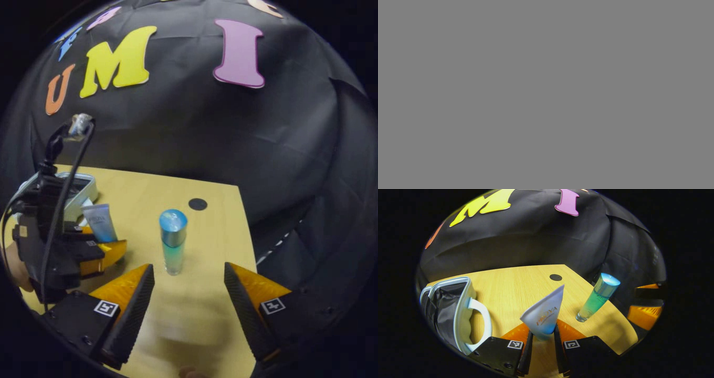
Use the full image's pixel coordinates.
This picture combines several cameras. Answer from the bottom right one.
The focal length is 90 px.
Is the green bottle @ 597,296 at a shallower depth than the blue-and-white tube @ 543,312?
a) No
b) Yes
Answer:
a)
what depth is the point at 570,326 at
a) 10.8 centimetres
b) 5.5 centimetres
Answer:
a)
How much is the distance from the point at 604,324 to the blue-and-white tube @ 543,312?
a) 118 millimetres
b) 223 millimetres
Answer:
b)
